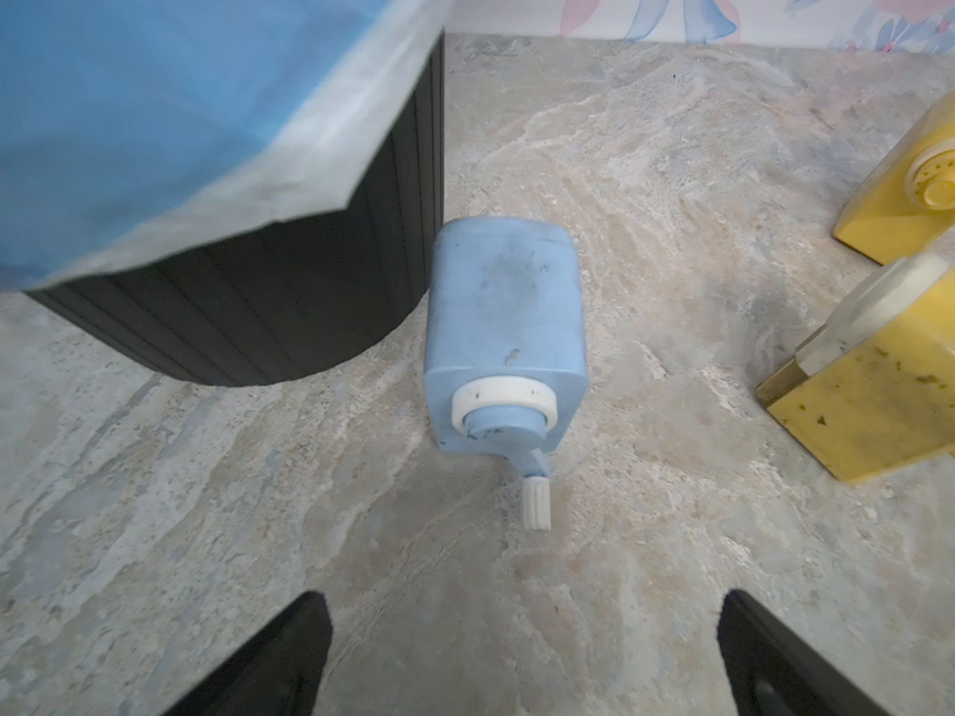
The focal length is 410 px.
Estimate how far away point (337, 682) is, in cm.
14.8
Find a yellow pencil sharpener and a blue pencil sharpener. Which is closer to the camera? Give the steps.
Yellow pencil sharpener: at (927, 372), depth: about 15.0 cm
Blue pencil sharpener: at (507, 347), depth: about 12.6 cm
Compare the depths: 12.6 < 15.0
Closer: blue pencil sharpener
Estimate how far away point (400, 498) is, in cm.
17.8
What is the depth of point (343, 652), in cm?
15.2
